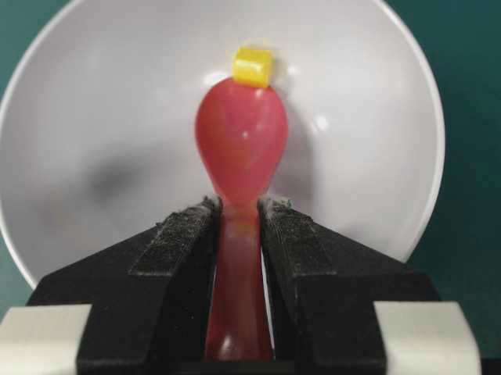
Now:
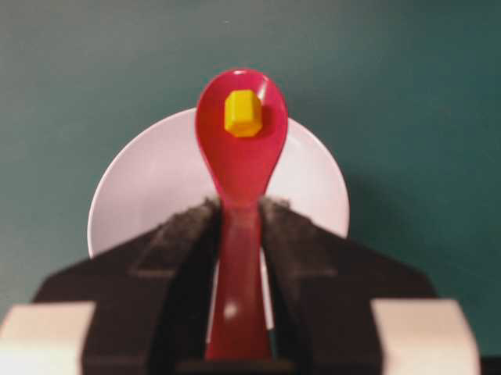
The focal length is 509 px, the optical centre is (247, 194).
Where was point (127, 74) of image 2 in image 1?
out of view
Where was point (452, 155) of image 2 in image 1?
out of view
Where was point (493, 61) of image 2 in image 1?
out of view
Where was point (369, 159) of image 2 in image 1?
[436, 45]
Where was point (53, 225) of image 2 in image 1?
out of view
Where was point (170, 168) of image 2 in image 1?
[135, 64]
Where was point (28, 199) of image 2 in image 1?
out of view
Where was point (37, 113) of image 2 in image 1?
out of view
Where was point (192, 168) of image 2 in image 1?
[170, 63]
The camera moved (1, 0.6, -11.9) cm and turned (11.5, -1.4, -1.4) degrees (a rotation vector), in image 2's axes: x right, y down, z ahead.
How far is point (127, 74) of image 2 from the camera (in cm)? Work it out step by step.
Same point in image 1: out of view, so can't triangulate
Depth ≈ 45.8 cm
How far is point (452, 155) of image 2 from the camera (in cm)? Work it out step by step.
Same point in image 1: out of view, so can't triangulate
Depth ≈ 37.2 cm
